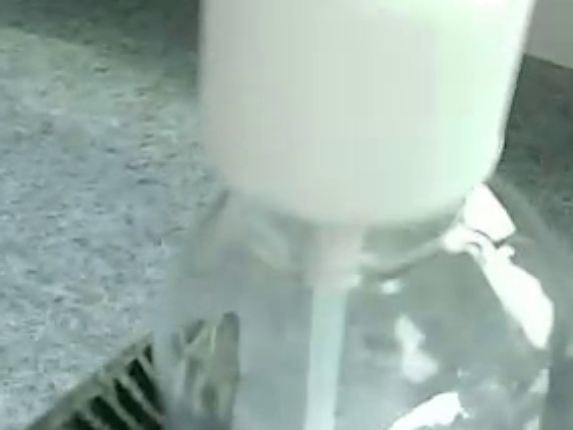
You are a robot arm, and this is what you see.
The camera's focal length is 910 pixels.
1. Kindly provide the distance between the spot at (188, 45) and the spot at (237, 420). Give it in centimetres. Format: JSON
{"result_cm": 41}
2. How far away does the spot at (374, 71) sit from the point where this was shot? Give it in centimetres. Format: JSON
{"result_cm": 7}
3. What depth would a depth sensor at the camera report for the spot at (237, 420)? Give it in centimetres. Format: JSON
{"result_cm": 10}
4. The spot at (188, 45) and the spot at (333, 283): which one is nearer to the camera? Format: JSON
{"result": "spot at (333, 283)"}
5. From where this photo was taken, how far away is the spot at (545, 79)? Give it in centimetres. Format: JSON
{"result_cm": 47}
6. The spot at (362, 79) — depth? Give it in centimetres. Format: JSON
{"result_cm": 7}
7. How far away from the viewer does the spot at (293, 3) sit? Give it in centimetres. Format: JSON
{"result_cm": 7}
